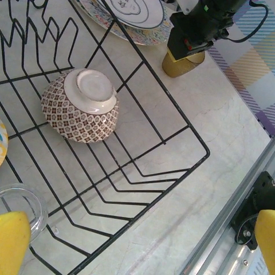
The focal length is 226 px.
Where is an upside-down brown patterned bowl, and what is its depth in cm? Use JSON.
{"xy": [81, 105], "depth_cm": 28.9}
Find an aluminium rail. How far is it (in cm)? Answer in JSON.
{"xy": [234, 204], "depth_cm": 46.3}
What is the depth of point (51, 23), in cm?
41.7
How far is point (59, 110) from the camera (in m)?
0.294
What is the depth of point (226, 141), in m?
0.537
